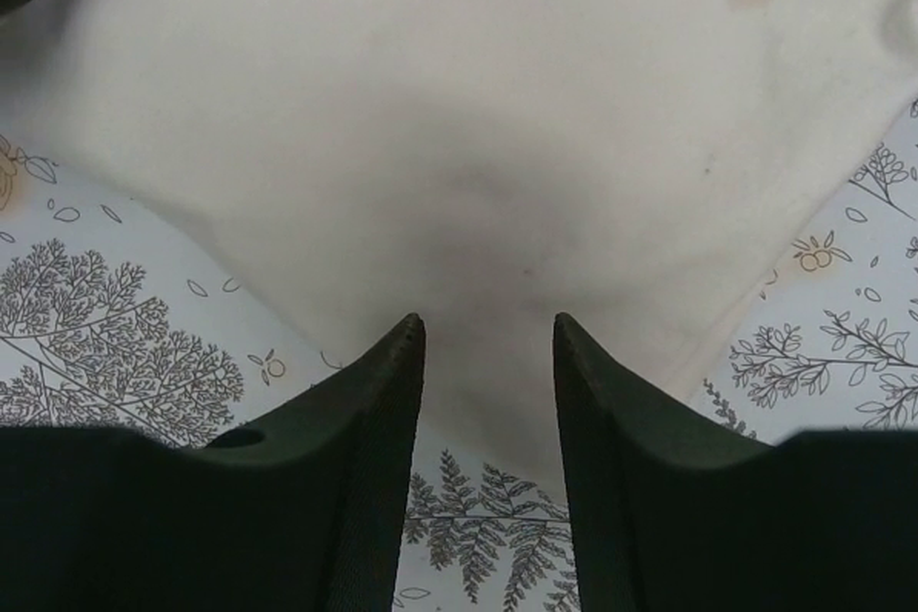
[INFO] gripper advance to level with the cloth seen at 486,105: 46 mm
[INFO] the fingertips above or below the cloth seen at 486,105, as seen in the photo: below
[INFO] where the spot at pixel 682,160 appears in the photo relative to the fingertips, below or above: above
